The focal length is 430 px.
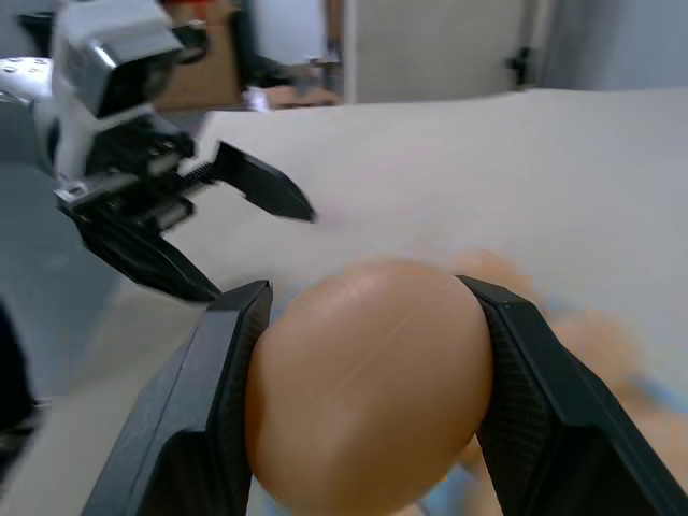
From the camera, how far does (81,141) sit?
21.3 centimetres

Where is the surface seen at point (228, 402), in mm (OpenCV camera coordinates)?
(-16, 22, 64)

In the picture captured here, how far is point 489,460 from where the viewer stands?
78mm

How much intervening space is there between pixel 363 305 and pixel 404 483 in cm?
2.9

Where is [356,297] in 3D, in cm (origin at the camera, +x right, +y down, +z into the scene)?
(0.3, 0.7, 7.4)

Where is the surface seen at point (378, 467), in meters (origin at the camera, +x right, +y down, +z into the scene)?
(0.007, 0.033, 0.065)

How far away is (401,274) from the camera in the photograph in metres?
0.078

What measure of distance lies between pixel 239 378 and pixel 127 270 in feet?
0.529

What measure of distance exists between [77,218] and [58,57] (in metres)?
0.072

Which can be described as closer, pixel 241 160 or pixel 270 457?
pixel 270 457

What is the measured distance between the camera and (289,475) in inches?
2.57

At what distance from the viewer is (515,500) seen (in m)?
0.068

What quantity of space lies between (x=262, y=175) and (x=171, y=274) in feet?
0.262

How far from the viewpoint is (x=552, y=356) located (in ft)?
0.222

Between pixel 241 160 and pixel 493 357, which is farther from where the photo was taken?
pixel 241 160

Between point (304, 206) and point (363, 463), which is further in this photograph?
point (304, 206)

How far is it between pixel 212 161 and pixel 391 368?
22.1cm

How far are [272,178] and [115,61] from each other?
93mm

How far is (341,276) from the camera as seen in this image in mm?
82

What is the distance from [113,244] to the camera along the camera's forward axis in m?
0.203

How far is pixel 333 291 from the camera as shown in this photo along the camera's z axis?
0.077 m
